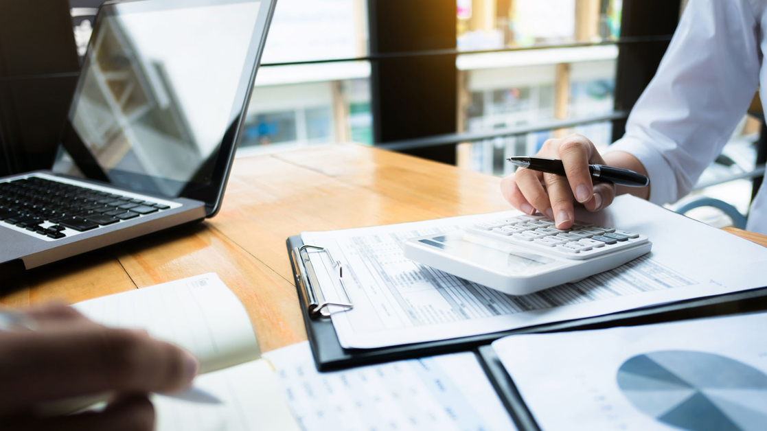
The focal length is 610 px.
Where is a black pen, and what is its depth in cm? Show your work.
Position in the image: (594, 169)
Endpoints: (506, 158), (649, 182)
Size in the image = sqrt((649 - 506)^2 + (182 - 158)^2) = 145 px
True size: about 13.5 cm
Distance from the camera = focal length * true size / size in the image = 610 * 13.5 / 145 = 56.8 cm
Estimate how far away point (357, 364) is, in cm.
35.6
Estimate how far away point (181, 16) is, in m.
0.71
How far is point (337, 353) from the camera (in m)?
0.36
